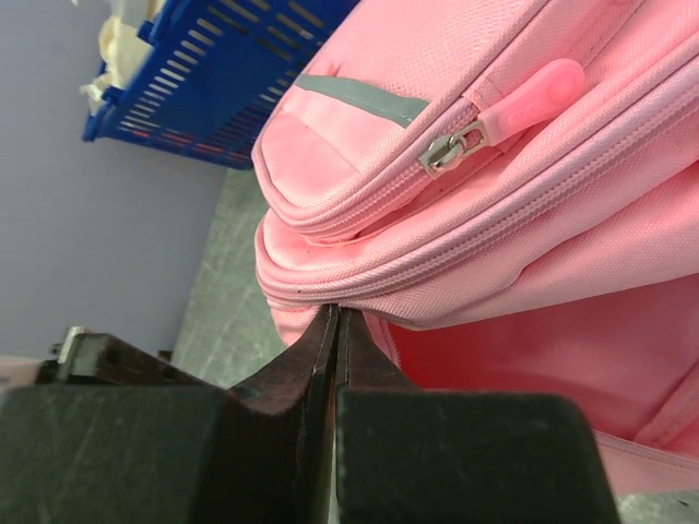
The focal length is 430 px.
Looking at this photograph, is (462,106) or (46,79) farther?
(46,79)

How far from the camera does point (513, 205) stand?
0.328ft

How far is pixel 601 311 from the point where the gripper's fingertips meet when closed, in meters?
0.131

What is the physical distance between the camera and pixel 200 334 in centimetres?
63.6

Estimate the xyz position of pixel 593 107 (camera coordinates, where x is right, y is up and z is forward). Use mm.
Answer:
(50, 33, 91)

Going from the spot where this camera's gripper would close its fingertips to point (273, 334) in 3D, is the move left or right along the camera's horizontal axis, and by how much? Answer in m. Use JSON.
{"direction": "left", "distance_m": 0.090}

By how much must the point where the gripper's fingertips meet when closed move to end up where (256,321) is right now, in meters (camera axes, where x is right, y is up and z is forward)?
(-0.119, -0.056, 0.372)

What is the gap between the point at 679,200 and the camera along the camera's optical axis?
0.321 ft

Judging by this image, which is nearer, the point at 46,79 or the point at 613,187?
the point at 613,187

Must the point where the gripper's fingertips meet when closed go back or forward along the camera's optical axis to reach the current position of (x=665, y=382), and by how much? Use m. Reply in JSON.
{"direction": "forward", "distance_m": 0.038}

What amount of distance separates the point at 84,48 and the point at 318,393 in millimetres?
696

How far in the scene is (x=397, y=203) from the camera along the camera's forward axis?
0.392 feet

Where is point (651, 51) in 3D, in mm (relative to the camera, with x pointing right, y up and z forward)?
(60, 42, 87)

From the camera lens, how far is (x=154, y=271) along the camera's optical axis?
0.687 m

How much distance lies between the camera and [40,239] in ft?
1.927

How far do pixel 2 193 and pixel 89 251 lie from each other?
0.124 metres

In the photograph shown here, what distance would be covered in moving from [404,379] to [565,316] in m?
0.155

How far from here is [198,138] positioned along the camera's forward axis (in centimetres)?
52.9

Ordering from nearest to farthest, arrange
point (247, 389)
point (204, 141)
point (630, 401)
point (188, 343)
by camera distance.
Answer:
point (247, 389), point (630, 401), point (204, 141), point (188, 343)

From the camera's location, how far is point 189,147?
55.5 cm

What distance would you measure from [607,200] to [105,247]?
69.3 centimetres

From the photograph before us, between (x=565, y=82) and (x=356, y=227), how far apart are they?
0.064 meters

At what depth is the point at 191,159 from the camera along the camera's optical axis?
69.1 cm

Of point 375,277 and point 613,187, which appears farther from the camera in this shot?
point 375,277

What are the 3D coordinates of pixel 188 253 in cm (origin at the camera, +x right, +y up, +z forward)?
(-28.3, 1.0, 71.4)

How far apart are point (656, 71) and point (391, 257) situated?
70 millimetres

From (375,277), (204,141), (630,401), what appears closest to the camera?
(375,277)
